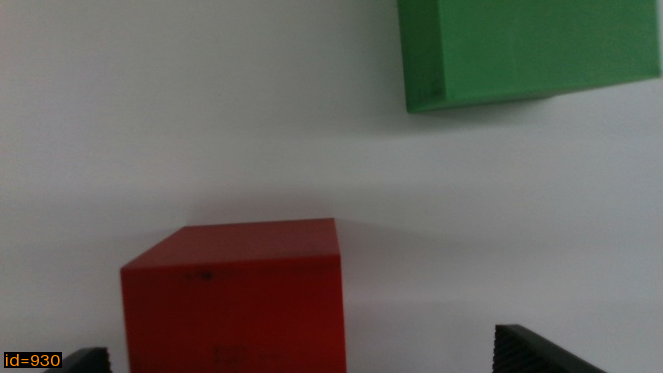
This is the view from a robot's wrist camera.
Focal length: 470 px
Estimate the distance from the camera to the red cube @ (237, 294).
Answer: Looks like 11.1 centimetres.
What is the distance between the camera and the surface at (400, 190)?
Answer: Close to 16.3 centimetres.
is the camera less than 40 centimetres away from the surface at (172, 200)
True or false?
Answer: true
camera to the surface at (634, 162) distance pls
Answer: That's 15.9 centimetres.
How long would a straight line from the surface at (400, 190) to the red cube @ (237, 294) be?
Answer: It comes to 7.4 centimetres.
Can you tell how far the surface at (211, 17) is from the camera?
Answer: Around 15.5 centimetres.
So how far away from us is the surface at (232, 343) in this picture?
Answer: Somewhere near 11.2 centimetres.
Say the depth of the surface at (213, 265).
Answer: The depth is 11.0 centimetres.
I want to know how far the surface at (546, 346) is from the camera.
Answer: Looks like 10.2 centimetres.
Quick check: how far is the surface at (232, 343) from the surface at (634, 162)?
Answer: About 14.2 centimetres apart.
